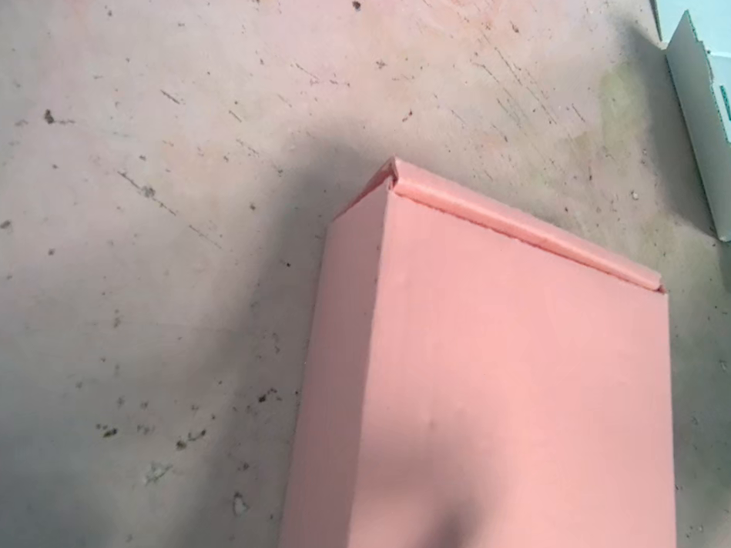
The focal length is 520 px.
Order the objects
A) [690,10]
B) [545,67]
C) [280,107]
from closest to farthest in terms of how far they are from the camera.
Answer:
[280,107]
[545,67]
[690,10]

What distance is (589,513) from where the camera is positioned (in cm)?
12.7

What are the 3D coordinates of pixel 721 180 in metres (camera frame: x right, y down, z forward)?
(0.172, -0.041, 0.235)

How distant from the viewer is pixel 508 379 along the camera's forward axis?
4.94 inches

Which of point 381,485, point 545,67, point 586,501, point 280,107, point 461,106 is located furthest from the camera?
point 545,67

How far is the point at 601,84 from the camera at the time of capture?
0.785 ft

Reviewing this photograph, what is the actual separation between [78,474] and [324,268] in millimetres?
76

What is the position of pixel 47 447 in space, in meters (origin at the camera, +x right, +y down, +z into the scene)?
(-0.070, 0.037, 0.122)

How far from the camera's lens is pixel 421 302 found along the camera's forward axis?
0.396ft

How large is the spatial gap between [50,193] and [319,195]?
6.9 cm

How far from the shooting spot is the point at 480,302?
12.8 cm

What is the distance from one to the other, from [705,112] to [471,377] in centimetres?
20.7

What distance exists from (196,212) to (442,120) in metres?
0.095

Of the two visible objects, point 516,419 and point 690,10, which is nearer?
point 516,419

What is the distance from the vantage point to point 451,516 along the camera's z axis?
0.111 m

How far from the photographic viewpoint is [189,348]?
0.456 ft

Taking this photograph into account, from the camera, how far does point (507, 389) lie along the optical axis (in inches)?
4.91

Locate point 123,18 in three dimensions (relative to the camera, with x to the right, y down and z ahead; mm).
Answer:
(-65, -65, 152)

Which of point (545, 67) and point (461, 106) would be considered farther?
point (545, 67)

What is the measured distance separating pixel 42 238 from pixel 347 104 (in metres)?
0.095

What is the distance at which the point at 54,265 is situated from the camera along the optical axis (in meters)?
0.131

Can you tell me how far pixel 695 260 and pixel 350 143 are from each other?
0.186m
